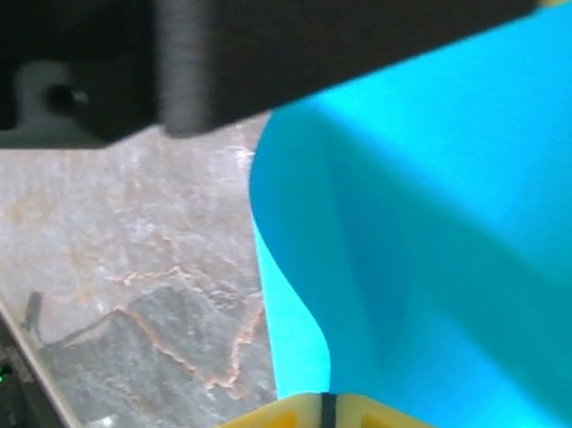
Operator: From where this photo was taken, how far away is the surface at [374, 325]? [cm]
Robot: 12.9
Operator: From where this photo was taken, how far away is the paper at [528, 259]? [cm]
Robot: 9.7
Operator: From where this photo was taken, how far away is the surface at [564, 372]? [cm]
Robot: 9.4
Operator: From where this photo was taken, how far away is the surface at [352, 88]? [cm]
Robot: 12.3
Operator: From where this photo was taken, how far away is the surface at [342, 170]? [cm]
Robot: 13.0
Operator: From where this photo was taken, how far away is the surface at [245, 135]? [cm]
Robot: 16.0
